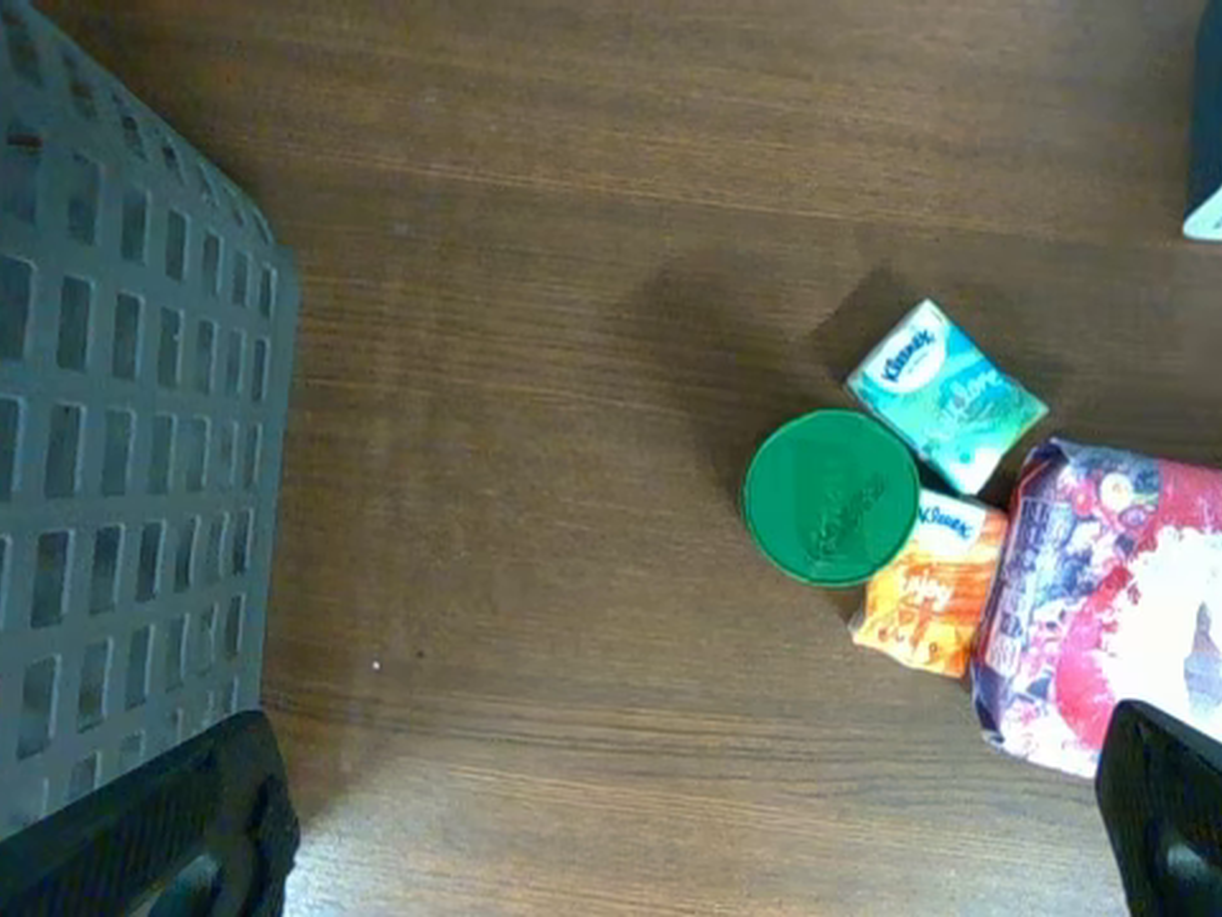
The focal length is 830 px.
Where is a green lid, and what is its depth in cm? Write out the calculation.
Location: (833, 485)
Edges: (744, 497), (917, 497)
Size in the image = 917 - 744 = 173 px
Actual size ≈ 6.5 cm
Depth = focal length * actual size / size in the image = 830 * 6.5 / 173 = 31.2 cm
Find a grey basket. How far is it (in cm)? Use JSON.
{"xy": [92, 281], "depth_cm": 25.0}
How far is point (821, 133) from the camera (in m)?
0.396
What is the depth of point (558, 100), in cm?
40.0
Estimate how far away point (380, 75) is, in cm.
40.3
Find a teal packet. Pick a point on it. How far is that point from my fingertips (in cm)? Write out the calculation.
Where the fingertips would meet: pixel (691, 753), depth ≈ 9.5 cm
Teal packet: pixel (930, 383), depth ≈ 36.0 cm
Forward = object depth - fingertip depth = 36.0 - 9.5 = 26.5 cm
Right of the fingertips ≈ 10.1 cm
Down from the fingertips ≈ -6.7 cm
Distance = sqrt(forward^2 + right^2 + down^2) = sqrt(26.5^2 + 10.1^2 + (-6.7)^2) = 29.1 cm
